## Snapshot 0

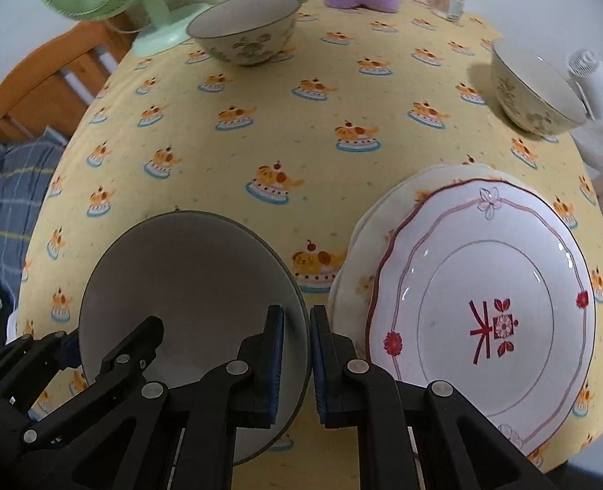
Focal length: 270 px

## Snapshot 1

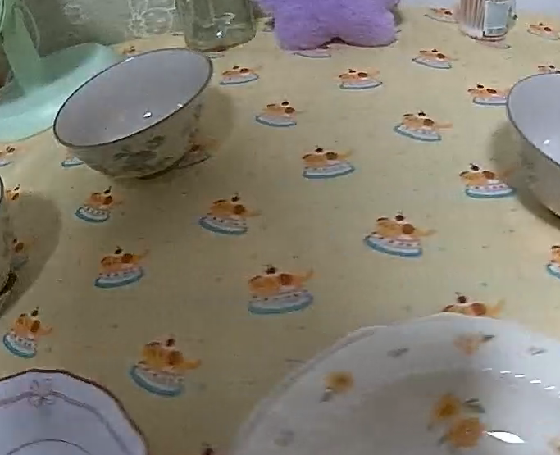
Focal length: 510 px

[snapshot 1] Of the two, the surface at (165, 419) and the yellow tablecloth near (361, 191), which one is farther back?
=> The yellow tablecloth near (361, 191).
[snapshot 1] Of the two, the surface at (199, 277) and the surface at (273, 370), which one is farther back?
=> The surface at (199, 277).
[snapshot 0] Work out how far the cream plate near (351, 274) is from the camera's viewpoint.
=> About 13.7 cm.
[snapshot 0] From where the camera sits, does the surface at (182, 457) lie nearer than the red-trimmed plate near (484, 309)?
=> Yes.
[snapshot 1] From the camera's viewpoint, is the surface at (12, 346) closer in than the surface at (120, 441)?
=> No.
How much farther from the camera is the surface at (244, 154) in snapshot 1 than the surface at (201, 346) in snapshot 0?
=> 24.8 cm.
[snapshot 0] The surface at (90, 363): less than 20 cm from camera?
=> Yes.
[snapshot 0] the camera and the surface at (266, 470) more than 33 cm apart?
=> No.
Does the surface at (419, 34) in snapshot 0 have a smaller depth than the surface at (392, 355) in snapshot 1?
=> No.
